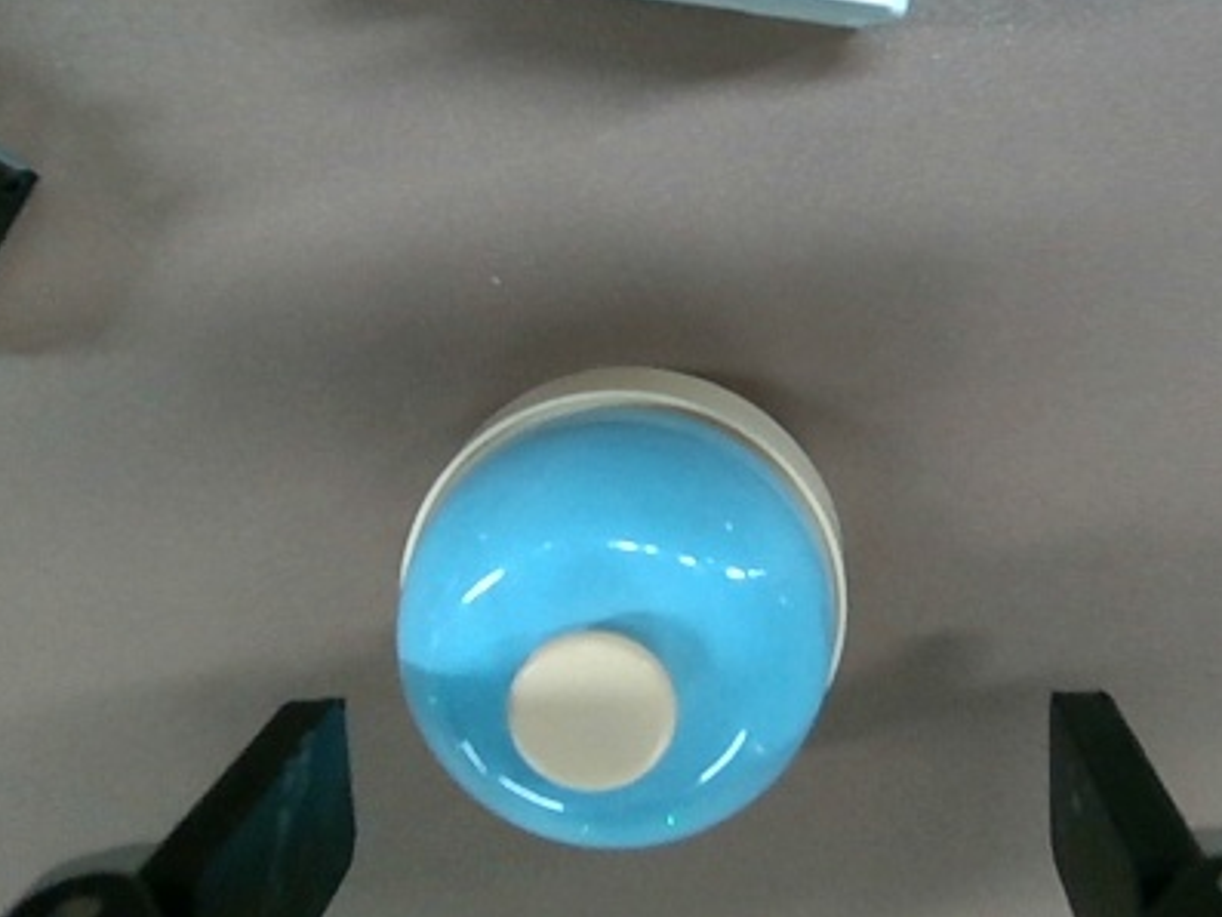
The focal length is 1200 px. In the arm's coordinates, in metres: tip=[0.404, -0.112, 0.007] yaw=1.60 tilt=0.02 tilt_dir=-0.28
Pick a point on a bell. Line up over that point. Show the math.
Bell: pixel (626, 650)
Where the gripper would land: (697, 718)
Offset right in the picture: about -0.007 m
Offset up in the picture: about 0.019 m
Picture right, in the arm's axes = (cos(yaw), sin(yaw)) = (cos(1.60), sin(1.60)) = (-0.029, 1.000)
Picture up, in the arm's axes = (-sin(yaw), cos(yaw)) = (-1.000, -0.029)
Move = offset right * picture right + offset up * picture up = -0.007 * (-0.029, 1.000) + 0.019 * (-1.000, -0.029) = (-0.019, -0.008) m
Goal = tip + move = (0.404, -0.112) + (-0.019, -0.008) = (0.385, -0.120) m
Length of the move = sqrt((-0.019)^2 + (-0.008)^2) = 0.021 m
Lined up already (within 0.02 m)? 0.021 >= 0.02, so no
